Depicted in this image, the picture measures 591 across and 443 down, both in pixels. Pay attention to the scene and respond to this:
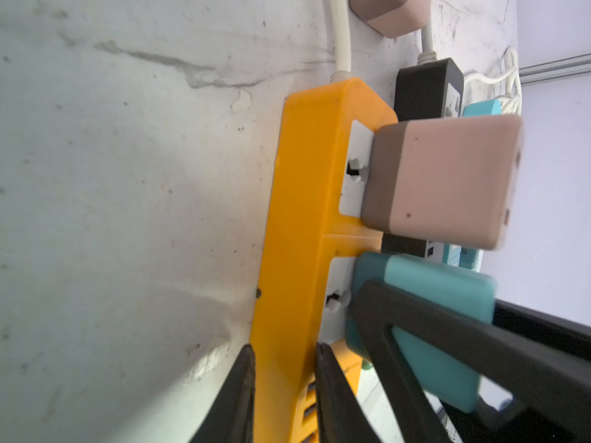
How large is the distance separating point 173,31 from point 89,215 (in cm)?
5.6

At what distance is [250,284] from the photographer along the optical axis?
10.9cm

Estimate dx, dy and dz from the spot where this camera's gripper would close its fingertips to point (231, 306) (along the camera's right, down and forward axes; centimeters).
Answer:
(-2.2, -1.7, 0.8)

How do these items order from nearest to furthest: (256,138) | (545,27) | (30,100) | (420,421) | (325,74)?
(30,100)
(420,421)
(256,138)
(325,74)
(545,27)

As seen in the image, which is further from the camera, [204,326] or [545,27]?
[545,27]

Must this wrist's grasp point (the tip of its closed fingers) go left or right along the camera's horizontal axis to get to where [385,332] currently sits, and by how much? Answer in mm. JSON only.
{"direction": "right", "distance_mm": 36}

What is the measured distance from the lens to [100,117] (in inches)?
2.52

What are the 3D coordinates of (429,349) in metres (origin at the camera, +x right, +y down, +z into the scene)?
(0.045, 0.040, 0.085)

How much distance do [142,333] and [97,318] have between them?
14mm

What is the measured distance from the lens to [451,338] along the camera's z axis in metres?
0.073

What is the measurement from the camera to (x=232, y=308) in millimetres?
103

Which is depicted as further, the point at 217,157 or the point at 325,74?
the point at 325,74

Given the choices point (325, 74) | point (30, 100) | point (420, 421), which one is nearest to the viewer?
point (30, 100)

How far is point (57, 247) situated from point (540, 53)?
0.926 metres

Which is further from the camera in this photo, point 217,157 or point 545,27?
point 545,27

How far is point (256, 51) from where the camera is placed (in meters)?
0.095

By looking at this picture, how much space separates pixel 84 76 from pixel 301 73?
82 millimetres

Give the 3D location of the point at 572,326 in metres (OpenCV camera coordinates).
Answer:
(0.095, 0.034, 0.090)

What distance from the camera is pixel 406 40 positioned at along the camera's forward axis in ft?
0.598

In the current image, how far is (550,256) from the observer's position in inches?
23.41

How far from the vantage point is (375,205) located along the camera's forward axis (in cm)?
10.1

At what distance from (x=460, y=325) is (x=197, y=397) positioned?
3.78 inches

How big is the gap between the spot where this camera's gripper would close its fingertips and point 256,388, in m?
0.023

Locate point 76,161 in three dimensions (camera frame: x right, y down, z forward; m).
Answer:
(-0.057, -0.014, 0.062)

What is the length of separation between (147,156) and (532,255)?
32.09 inches

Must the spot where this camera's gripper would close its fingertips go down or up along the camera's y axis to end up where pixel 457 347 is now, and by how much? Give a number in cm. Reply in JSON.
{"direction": "up", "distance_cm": 1.7}

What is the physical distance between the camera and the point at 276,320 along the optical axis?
0.100 m
